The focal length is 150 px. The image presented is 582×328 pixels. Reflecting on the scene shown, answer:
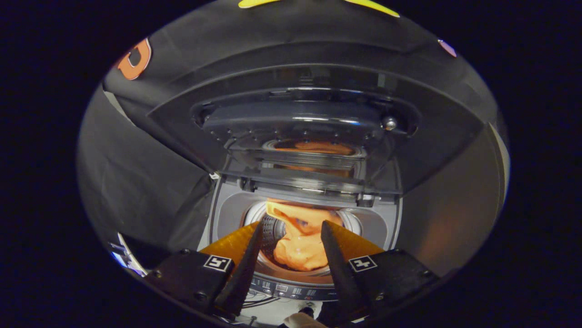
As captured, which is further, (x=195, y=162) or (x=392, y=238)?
(x=195, y=162)

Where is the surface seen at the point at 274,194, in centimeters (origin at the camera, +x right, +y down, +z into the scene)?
(-3.4, 5.6, 24.4)

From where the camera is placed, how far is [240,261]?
0.07 m

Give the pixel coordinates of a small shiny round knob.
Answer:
[389,122]

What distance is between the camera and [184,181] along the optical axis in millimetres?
817

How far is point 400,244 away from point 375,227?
0.07m

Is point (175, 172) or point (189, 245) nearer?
point (175, 172)

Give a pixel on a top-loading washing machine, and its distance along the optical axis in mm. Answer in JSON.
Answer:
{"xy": [229, 218], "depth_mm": 262}

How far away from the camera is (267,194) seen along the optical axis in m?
0.25

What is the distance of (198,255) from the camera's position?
0.202 feet

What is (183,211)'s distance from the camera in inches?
33.97

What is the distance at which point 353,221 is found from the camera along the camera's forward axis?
225 millimetres

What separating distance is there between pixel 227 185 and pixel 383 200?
29.3 cm

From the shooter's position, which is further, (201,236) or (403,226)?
(201,236)

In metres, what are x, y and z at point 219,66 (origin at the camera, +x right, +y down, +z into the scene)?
(-0.223, -0.338, 0.286)

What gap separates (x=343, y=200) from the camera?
0.21 metres

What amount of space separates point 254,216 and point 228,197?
0.07 m

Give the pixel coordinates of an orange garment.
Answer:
(302, 246)

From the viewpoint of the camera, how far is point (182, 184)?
2.636ft

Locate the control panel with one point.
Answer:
[291, 289]

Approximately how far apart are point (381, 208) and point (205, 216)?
1.32m
